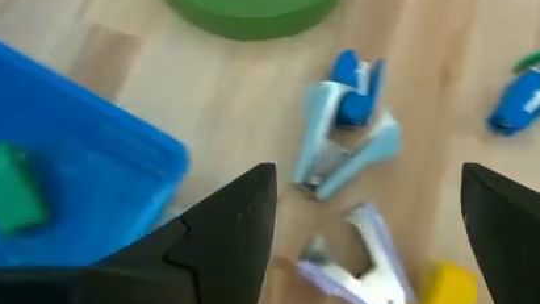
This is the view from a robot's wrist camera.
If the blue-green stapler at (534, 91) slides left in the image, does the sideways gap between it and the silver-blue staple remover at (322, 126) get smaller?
yes
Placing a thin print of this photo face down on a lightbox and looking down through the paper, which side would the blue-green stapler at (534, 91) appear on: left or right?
left
